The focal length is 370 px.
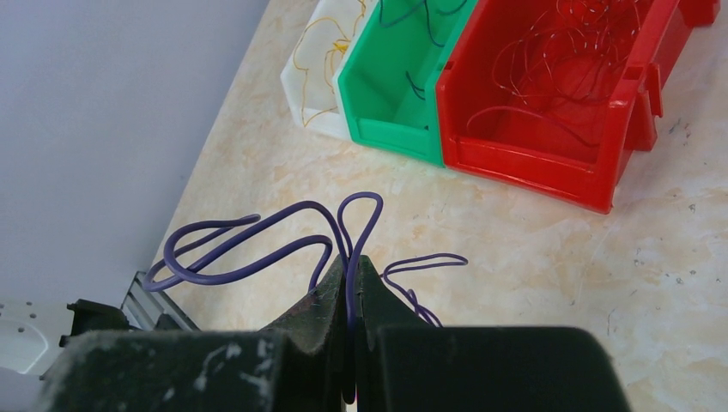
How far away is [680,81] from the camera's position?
232mm

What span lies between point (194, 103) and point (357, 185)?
546mm

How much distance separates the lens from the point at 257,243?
1.616ft

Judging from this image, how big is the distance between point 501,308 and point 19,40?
2.635 ft

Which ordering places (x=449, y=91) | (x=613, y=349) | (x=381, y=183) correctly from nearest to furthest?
1. (x=613, y=349)
2. (x=449, y=91)
3. (x=381, y=183)

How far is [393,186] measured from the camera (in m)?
0.366

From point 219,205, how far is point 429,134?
0.437 metres

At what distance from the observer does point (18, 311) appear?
1.272ft

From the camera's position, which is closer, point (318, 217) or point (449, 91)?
point (449, 91)

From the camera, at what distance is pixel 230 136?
67.7 centimetres

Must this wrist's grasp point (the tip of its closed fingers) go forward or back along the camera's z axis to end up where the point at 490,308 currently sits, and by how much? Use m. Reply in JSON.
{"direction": "forward", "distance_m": 0.113}

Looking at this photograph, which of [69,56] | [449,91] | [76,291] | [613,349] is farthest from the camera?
[76,291]

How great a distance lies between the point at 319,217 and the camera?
1.395 ft

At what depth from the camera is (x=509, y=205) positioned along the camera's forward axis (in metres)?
0.280

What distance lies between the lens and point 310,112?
0.432m

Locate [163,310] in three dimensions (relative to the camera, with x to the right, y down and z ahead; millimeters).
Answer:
(-333, 169, 612)

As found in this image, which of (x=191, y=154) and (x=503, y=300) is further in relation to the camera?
(x=191, y=154)

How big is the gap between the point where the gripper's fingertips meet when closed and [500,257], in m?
0.161

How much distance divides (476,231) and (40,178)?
72.9 cm

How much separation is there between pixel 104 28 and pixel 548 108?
753 mm

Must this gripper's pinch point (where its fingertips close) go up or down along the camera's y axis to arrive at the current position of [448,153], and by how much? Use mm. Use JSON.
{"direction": "up", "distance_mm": 62}

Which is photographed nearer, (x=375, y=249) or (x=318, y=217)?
(x=375, y=249)

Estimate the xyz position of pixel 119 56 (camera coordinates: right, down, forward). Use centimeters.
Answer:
(-45.1, -28.1, 67.7)

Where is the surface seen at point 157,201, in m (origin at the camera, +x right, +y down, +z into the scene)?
(-0.422, -0.015, 0.754)

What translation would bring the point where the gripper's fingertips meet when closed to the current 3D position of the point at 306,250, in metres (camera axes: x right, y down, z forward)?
(-0.061, 0.027, 0.271)

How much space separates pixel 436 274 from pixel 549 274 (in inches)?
3.40

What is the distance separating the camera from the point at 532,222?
264 millimetres
